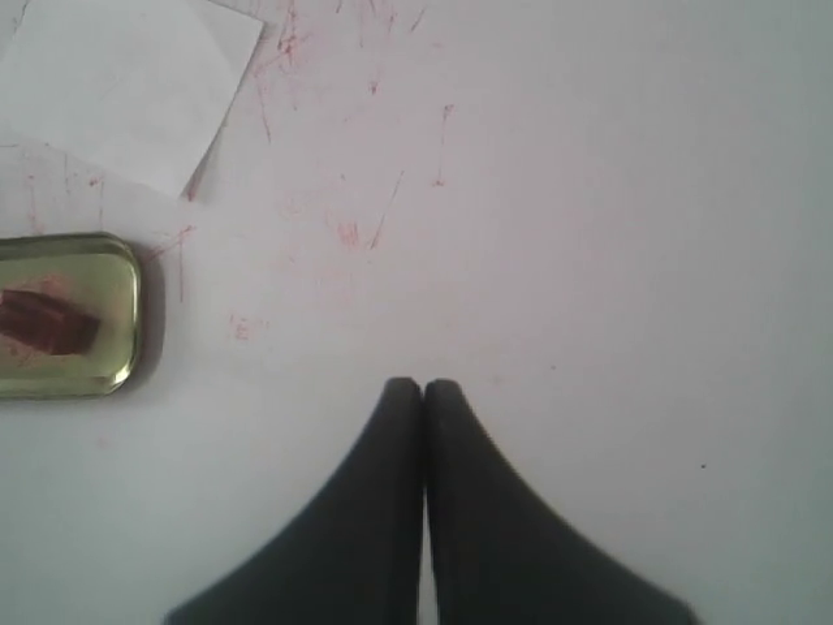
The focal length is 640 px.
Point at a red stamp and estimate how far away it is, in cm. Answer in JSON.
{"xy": [51, 324], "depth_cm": 33.4}
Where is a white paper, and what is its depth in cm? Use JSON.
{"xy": [119, 78], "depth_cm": 36.2}
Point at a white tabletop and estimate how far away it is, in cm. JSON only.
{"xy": [625, 235], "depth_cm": 28.7}
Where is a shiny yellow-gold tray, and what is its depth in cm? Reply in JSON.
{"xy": [124, 306], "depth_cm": 33.4}
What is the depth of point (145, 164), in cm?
34.9
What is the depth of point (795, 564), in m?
0.256
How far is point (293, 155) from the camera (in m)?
0.325
